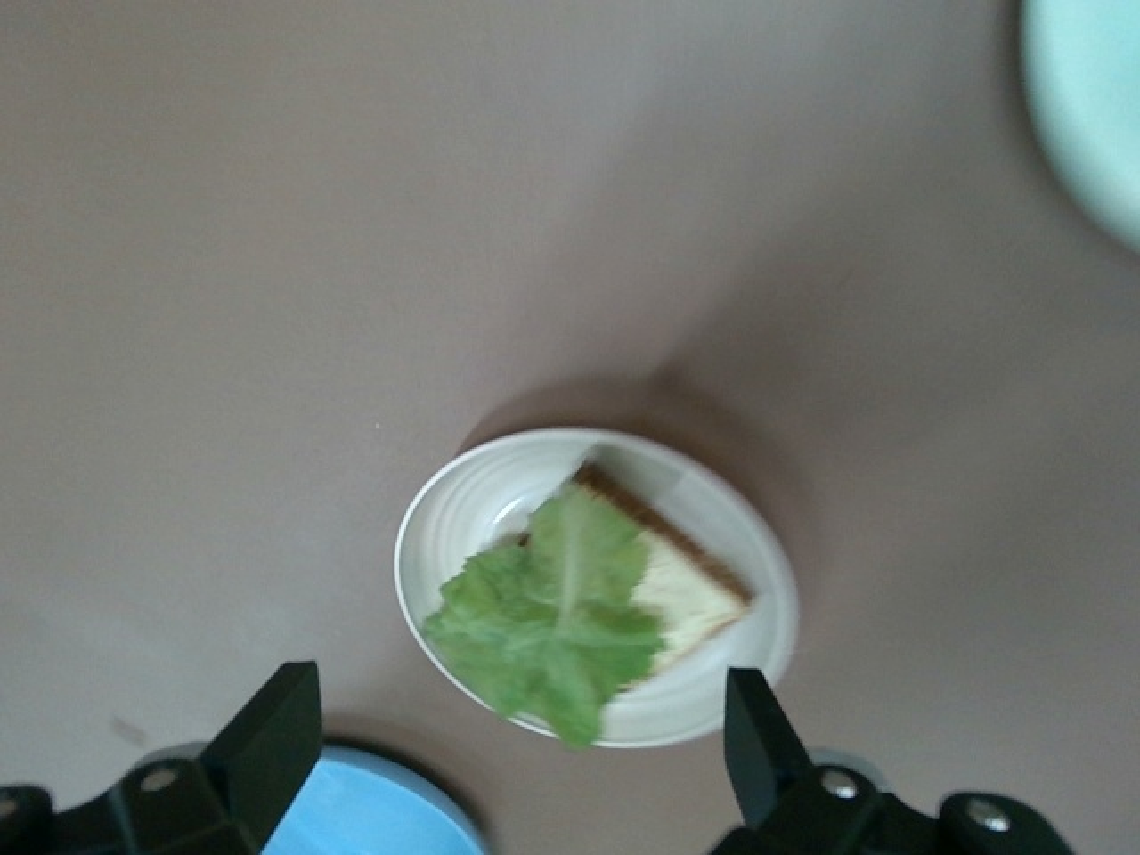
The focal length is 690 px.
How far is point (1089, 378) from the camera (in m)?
0.268
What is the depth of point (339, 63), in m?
0.275
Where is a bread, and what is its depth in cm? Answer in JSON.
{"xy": [686, 586], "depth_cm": 33.6}
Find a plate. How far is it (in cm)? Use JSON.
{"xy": [481, 499], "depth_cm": 34.4}
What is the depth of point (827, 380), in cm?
29.2
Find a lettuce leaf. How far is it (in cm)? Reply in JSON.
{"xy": [540, 631], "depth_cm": 32.3}
